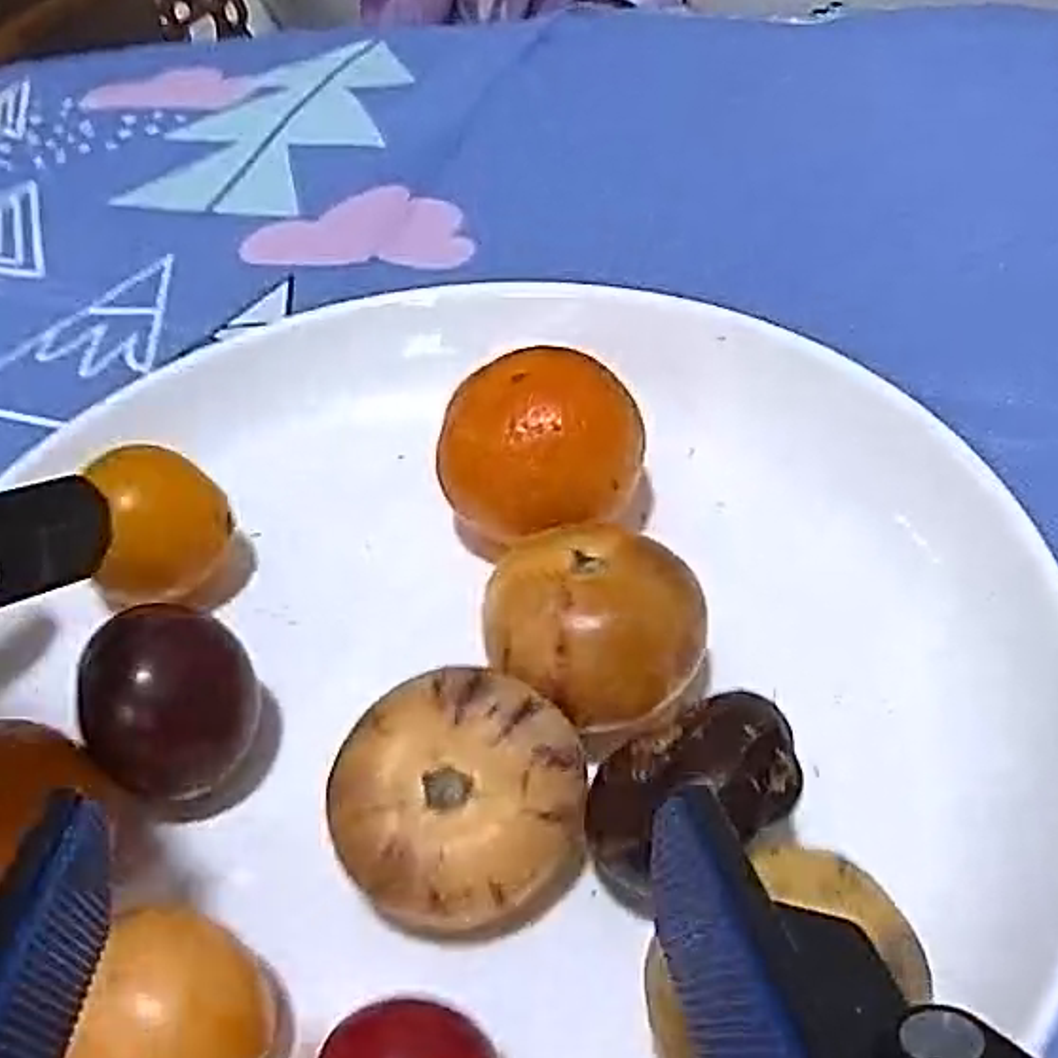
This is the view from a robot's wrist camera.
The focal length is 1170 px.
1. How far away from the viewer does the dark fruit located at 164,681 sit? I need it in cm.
approx. 21.9 centimetres
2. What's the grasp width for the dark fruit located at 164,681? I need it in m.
approx. 0.035 metres
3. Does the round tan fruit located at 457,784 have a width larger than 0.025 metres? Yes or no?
yes
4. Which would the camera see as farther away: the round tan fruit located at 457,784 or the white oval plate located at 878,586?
the white oval plate
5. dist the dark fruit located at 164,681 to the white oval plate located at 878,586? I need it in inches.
approx. 5.9 inches
